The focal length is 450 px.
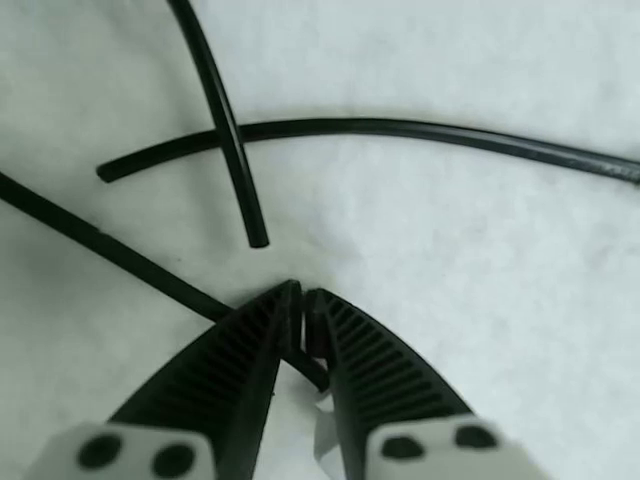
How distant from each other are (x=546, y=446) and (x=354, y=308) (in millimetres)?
81

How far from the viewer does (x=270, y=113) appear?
108 mm

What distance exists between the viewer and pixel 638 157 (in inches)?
4.38

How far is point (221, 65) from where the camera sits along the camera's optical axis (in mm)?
105

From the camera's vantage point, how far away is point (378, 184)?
0.114 meters

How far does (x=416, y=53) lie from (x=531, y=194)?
0.149 ft

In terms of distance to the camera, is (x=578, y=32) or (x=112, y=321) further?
(x=112, y=321)

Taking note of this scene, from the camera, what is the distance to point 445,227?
0.117 meters

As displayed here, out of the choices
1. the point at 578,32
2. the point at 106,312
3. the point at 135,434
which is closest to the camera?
the point at 135,434

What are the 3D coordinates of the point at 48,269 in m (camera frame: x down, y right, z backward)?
(0.010, -0.071, -0.122)

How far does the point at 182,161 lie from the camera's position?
0.112 metres

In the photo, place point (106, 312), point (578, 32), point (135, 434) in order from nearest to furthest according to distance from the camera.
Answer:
point (135, 434) < point (578, 32) < point (106, 312)

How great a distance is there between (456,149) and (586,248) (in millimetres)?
44

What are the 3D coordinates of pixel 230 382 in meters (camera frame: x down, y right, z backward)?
(0.030, -0.017, -0.091)

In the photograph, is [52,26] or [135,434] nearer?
[135,434]

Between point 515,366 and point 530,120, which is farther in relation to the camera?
point 515,366

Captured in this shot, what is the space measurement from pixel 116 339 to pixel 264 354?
0.053 m

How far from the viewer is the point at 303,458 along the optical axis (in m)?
0.140

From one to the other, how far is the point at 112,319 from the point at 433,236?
90 millimetres

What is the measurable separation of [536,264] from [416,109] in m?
0.052

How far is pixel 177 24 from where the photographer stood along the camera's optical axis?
0.102 meters

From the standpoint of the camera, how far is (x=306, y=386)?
0.435 ft

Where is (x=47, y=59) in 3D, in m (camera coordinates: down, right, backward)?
(-0.040, -0.062, -0.105)
